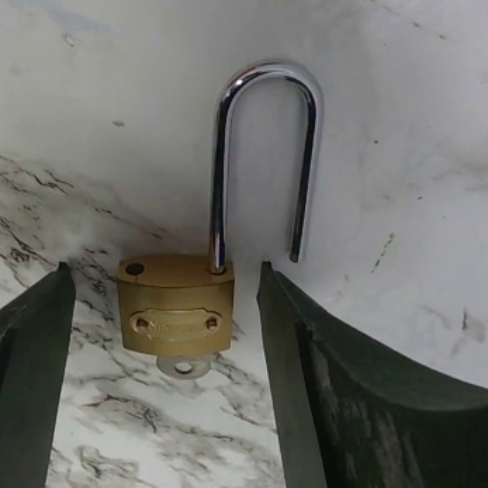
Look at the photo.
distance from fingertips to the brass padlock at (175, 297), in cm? 1.2 cm
